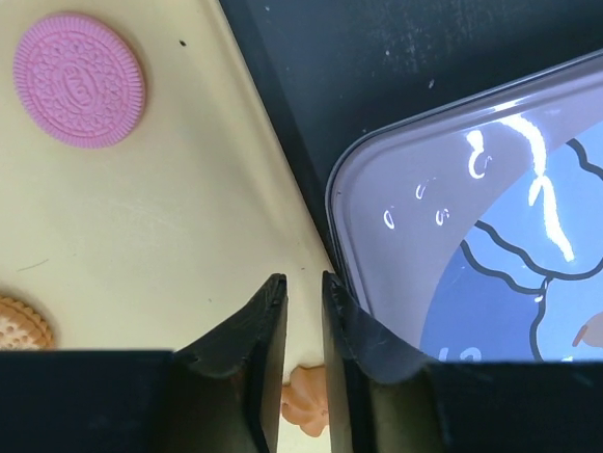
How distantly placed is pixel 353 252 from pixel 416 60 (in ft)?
0.243

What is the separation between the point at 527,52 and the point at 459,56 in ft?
0.083

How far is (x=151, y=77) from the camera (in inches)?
5.60

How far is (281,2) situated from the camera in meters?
0.138

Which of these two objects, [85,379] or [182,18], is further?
[182,18]

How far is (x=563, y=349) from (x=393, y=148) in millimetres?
127

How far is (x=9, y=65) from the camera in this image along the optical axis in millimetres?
138

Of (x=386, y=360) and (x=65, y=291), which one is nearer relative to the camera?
(x=386, y=360)

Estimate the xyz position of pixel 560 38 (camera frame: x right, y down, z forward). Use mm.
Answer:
(94, -68, 146)

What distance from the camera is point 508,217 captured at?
157 millimetres

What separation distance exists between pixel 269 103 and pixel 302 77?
0.050 feet

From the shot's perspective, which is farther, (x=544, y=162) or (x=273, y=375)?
(x=544, y=162)

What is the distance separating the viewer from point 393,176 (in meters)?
0.144

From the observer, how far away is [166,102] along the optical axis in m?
0.146

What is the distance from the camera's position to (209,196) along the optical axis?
0.160 m

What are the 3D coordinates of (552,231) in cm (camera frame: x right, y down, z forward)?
(9.9, 0.2, 15.9)

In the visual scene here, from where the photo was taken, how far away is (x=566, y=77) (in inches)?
5.19

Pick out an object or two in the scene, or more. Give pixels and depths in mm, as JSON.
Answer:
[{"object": "tray", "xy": [151, 220], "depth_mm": 164}, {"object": "orange flower cookie", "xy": [310, 402], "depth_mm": 196}, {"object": "pink cookie", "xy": [80, 80], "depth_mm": 138}, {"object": "tin lid", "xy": [502, 220], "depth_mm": 158}]
